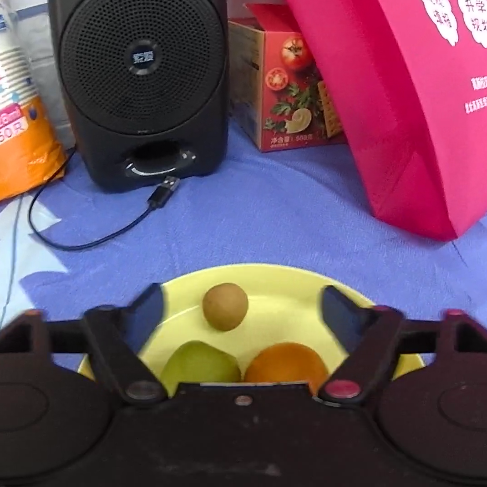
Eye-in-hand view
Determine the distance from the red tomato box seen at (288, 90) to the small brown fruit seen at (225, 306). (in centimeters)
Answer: 18.9cm.
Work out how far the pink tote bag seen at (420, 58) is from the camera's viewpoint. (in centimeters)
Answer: 18.7cm.
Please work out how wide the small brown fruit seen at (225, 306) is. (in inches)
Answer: 1.0in.
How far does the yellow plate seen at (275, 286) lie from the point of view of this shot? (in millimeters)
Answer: 194mm.
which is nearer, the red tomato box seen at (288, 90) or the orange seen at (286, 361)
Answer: The orange.
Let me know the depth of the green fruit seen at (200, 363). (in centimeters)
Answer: 13.5cm.
